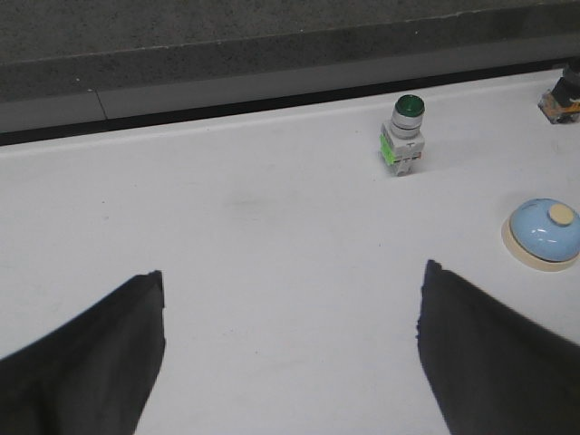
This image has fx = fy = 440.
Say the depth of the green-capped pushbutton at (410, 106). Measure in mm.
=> 391 mm
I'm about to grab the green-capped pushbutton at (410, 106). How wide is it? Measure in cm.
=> 2.5 cm
